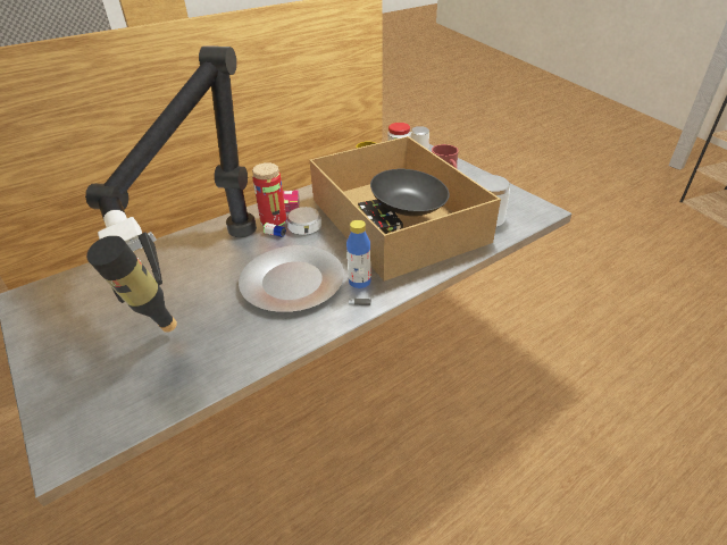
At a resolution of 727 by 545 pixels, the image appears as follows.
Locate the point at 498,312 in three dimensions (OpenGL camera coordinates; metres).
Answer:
(0.517, -0.155, -1.881)

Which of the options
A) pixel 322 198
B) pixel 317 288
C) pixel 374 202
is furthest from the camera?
pixel 322 198

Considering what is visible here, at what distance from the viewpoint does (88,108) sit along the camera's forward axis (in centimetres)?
122.4

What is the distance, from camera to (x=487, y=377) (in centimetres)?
164.0

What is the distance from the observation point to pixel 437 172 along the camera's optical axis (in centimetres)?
129.1

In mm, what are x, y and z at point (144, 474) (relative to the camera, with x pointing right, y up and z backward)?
(-624, -575, -1397)

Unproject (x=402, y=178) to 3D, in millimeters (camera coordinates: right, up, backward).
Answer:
(98, 235, -1230)

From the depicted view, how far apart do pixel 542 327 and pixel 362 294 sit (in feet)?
3.390

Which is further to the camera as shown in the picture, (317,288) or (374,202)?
(374,202)

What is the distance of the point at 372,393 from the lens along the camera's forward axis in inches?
62.97

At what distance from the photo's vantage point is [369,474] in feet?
4.537

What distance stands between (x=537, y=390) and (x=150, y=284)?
1257 millimetres

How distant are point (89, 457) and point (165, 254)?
526mm

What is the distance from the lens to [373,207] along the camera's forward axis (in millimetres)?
1167

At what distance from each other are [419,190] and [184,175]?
0.719 metres

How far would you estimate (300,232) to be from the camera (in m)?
1.208

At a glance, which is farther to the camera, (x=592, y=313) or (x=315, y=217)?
(x=592, y=313)

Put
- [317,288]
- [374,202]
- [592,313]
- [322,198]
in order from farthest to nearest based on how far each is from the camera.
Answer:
[592,313] > [322,198] > [374,202] > [317,288]

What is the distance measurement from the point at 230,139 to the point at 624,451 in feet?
4.500

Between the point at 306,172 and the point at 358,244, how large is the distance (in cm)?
81.0

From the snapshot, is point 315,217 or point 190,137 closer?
point 315,217

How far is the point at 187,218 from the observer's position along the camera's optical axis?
5.045 ft

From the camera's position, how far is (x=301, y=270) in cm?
110.1
